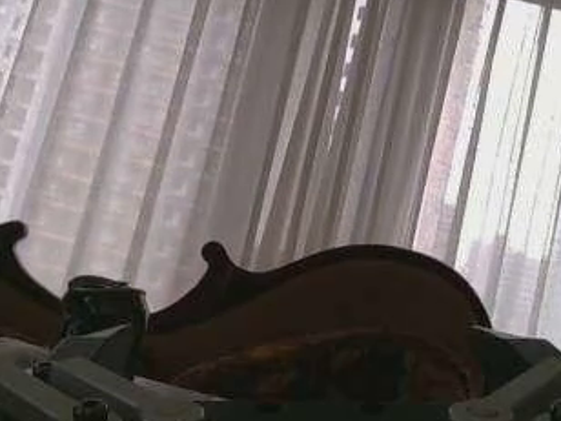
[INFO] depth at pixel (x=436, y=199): 8.5 feet
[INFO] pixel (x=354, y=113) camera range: 8.6 feet
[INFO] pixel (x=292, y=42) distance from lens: 8.6 feet
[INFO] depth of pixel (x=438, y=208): 8.5 feet
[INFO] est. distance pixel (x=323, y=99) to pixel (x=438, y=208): 1.9 feet
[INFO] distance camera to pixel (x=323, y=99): 8.5 feet
